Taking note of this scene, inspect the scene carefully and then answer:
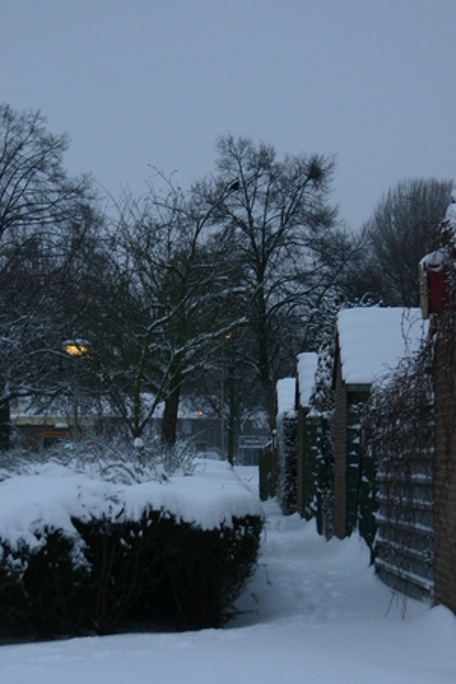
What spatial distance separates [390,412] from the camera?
7.79 metres

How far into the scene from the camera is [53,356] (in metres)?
20.4

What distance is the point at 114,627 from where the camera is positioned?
7.26 metres

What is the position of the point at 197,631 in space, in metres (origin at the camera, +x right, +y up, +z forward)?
(-0.23, -2.23, 6.74)

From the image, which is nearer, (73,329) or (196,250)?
(196,250)

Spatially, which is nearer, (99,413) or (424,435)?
(424,435)

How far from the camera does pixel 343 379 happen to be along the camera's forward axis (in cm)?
1236

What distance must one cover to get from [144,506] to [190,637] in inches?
41.7

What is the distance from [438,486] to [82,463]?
3.12 m

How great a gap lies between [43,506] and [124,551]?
762 mm

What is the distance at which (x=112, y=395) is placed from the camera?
12.6 meters

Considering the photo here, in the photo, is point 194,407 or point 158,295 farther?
point 194,407

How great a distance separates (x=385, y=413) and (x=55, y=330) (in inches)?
525

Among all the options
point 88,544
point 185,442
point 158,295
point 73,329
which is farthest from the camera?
point 73,329

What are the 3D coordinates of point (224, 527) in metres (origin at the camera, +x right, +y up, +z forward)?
(-0.03, -1.51, 7.17)

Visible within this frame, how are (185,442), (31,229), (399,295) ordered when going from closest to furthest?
(185,442), (31,229), (399,295)

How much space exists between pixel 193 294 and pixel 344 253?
67.7ft

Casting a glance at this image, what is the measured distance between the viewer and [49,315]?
21.1 m

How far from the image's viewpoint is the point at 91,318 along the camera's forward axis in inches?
584

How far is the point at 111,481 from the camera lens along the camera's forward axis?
7379mm

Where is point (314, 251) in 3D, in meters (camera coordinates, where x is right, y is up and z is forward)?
(3.33, 3.46, 34.48)

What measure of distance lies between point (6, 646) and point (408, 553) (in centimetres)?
368

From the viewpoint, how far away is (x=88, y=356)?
1397 cm
